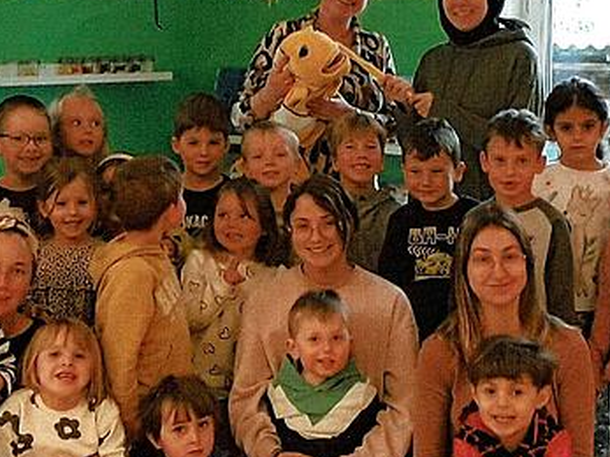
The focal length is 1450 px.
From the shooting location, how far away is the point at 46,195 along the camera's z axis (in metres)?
3.50

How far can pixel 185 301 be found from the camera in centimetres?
347

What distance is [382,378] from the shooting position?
3.26 m

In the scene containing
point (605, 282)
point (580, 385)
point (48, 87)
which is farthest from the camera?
point (48, 87)

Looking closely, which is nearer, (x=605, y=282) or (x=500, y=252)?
(x=500, y=252)

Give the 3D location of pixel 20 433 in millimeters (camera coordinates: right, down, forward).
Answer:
(-610, 441, 3176)

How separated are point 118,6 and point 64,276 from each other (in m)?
2.72

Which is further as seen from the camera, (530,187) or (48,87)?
(48,87)

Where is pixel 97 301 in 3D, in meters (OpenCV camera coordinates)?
(-0.46, 0.16, 3.30)

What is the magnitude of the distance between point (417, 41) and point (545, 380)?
3209 millimetres

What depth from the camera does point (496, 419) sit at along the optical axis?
2649 mm

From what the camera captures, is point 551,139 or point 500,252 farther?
point 551,139

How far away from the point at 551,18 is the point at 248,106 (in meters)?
2.04

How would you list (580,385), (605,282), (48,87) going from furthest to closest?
(48,87), (605,282), (580,385)

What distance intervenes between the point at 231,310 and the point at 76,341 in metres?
0.46

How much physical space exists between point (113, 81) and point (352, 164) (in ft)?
7.81

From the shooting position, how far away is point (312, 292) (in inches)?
125

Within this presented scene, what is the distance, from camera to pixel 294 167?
370 cm

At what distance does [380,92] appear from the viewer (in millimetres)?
4116

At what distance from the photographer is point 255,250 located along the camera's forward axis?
3.51 m

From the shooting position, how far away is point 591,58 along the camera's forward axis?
553 cm

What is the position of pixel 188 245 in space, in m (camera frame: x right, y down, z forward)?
(-0.28, 0.04, 3.59)

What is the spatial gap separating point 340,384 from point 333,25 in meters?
1.29
